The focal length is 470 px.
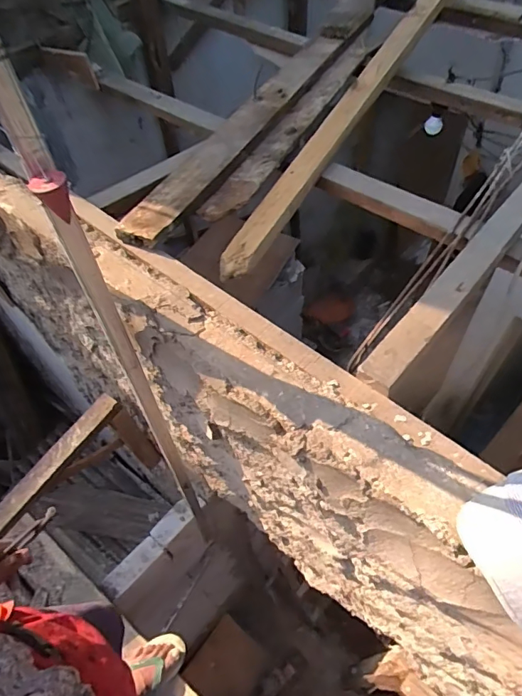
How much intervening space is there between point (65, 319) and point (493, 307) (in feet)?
5.628

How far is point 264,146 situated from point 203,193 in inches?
9.31

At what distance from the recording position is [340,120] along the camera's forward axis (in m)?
1.097

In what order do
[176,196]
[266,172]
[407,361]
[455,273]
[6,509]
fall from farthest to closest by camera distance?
[6,509] > [266,172] > [176,196] > [455,273] > [407,361]

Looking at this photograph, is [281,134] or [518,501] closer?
[518,501]

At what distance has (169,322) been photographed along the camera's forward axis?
2.436 ft

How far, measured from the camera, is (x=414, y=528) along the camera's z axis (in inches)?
21.92

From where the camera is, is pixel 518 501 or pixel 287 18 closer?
pixel 518 501

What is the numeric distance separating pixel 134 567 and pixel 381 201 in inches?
49.68

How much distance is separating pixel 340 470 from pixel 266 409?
0.425 feet

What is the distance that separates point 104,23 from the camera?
148.0 cm

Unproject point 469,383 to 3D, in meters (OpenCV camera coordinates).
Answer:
(0.994, 0.168, 2.233)

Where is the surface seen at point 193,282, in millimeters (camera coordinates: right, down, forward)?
(-120, -115, 829)

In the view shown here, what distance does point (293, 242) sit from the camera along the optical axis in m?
2.385

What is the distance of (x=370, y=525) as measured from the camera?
0.621 metres

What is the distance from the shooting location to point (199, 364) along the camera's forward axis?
0.712 metres

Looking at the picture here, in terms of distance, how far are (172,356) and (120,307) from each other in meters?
0.134

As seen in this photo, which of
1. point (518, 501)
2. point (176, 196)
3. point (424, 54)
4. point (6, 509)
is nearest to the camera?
point (518, 501)

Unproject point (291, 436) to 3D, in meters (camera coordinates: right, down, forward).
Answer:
(0.042, 0.121, 0.639)

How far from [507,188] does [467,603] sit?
2.634 feet

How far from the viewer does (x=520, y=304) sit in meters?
1.929

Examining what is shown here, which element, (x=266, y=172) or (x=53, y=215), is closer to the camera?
(x=53, y=215)

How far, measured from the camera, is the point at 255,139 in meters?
1.058
